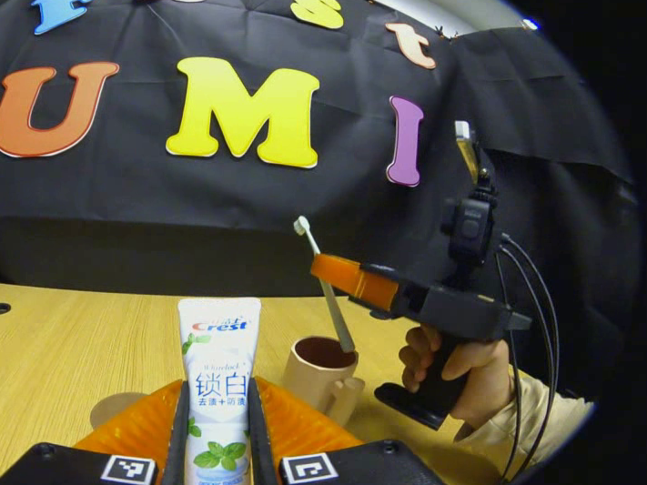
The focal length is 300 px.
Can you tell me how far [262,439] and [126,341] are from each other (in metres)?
0.373

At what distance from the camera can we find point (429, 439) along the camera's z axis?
0.272 metres

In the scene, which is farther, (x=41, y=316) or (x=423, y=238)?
(x=423, y=238)

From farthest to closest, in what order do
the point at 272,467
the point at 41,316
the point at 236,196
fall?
the point at 236,196, the point at 41,316, the point at 272,467

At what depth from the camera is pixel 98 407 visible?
0.187m

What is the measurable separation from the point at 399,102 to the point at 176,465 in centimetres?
95.8

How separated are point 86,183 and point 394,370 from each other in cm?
68.4

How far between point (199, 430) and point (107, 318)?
0.410 meters

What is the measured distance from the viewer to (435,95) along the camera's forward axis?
859 mm

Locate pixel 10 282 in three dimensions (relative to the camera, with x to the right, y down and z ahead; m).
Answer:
(-0.644, 0.088, 0.339)

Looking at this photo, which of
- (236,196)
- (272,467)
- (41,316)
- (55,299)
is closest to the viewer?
(272,467)

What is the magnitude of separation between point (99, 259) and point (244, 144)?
422 millimetres

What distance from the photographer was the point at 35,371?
0.184 meters

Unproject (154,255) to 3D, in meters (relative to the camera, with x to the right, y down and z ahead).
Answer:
(-0.339, 0.027, 0.516)

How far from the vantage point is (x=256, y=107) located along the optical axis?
599 millimetres

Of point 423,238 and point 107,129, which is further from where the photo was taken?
point 423,238

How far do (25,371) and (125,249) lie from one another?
0.353m

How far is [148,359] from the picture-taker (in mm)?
308

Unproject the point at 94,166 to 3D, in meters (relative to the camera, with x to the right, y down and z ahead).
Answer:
(-0.428, -0.186, 0.420)

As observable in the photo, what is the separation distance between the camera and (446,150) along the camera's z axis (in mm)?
886

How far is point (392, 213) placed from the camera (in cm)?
81.7

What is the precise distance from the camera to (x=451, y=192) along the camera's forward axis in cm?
89.3

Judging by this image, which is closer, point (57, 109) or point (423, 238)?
point (57, 109)
